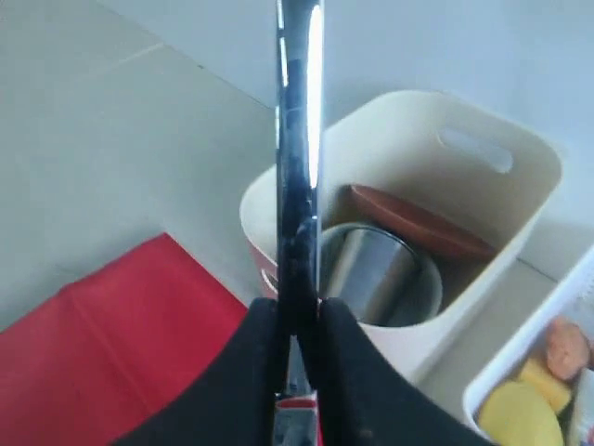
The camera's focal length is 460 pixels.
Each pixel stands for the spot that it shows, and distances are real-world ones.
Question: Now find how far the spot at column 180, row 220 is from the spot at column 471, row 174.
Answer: Approx. 330 mm

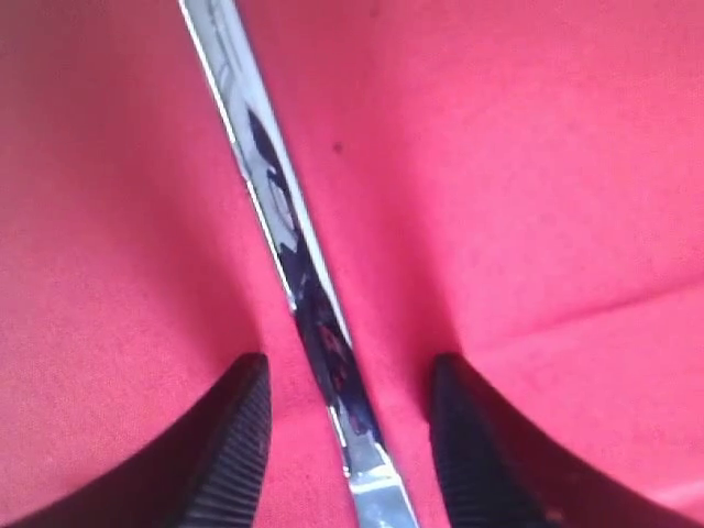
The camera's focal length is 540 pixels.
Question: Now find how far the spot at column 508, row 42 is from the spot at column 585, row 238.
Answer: Approx. 41 mm

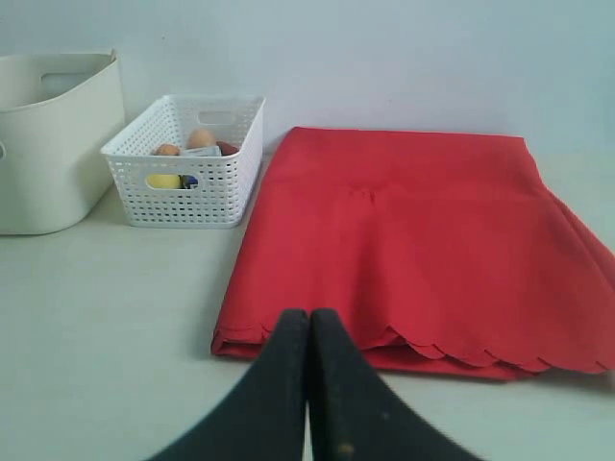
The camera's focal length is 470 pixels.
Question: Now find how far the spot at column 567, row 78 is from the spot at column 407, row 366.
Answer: Approx. 483 mm

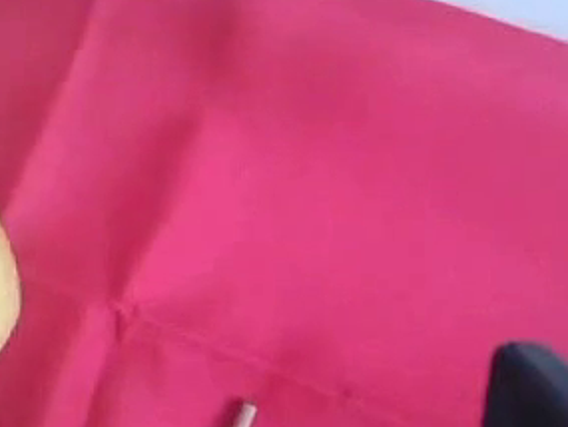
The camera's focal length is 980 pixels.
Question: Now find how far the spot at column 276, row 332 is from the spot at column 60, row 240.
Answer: Approx. 77 mm

